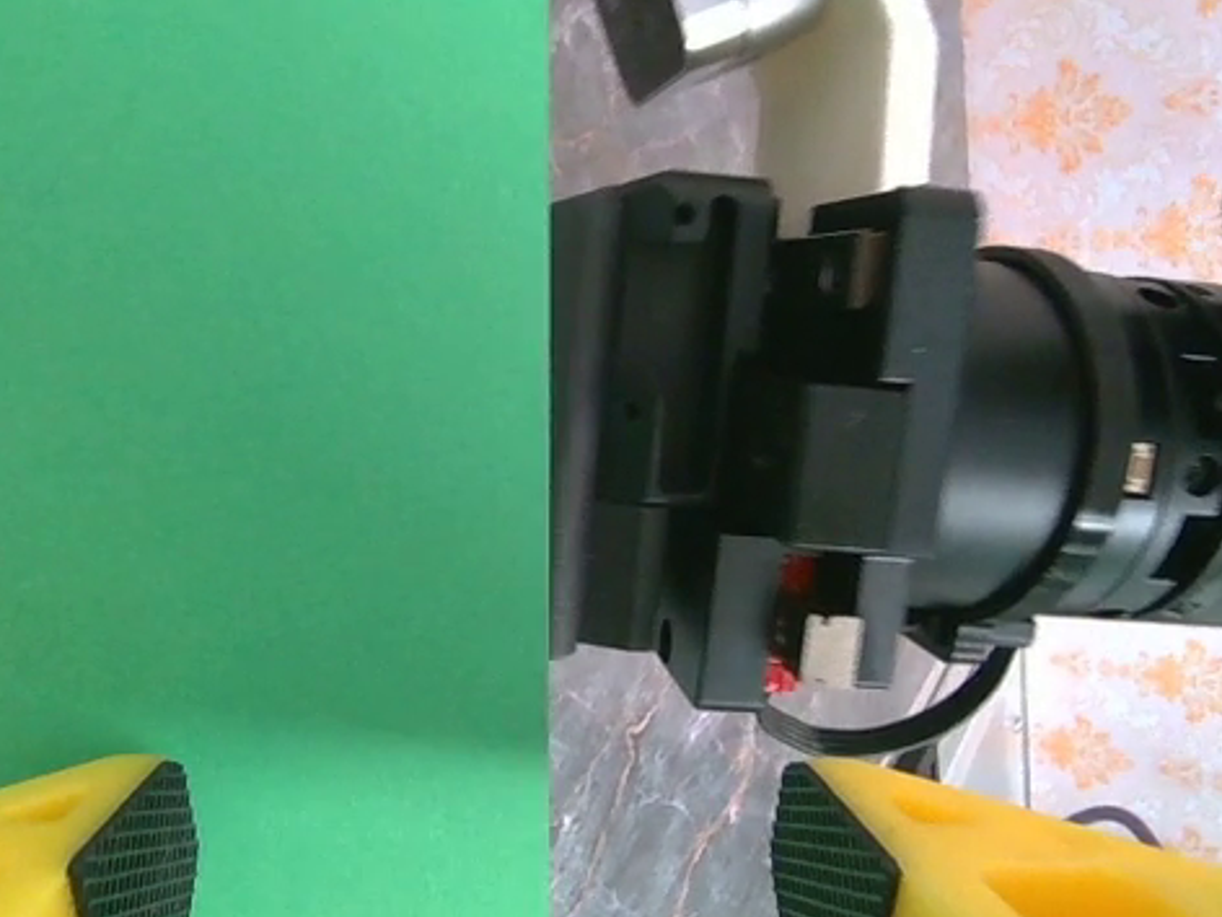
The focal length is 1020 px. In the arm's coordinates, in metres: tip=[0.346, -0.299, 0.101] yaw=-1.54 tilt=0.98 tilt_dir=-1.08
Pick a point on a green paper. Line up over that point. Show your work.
Green paper: pixel (99, 138)
Where the gripper would land: (420, 781)
Offset right in the picture ≈ -0.024 m
Offset up in the picture ≈ 0.060 m
Picture right, in the arm's axes = (cos(yaw), sin(yaw)) = (cos(-1.54), sin(-1.54)) = (0.031, -1.000)
Picture up, in the arm's axes = (-sin(yaw), cos(yaw)) = (1.000, 0.031)
Move = offset right × picture right + offset up × picture up = -0.024 × (0.031, -1.000) + 0.060 × (1.000, 0.031) = (0.059, 0.026) m
Target = tip + move = (0.346, -0.299) + (0.059, 0.026) = (0.405, -0.273) m
Length of the move = √(0.059² + 0.026²) = 0.064 m
Lined up already (within 0.02 m)? 0.064 ≥ 0.02, so no
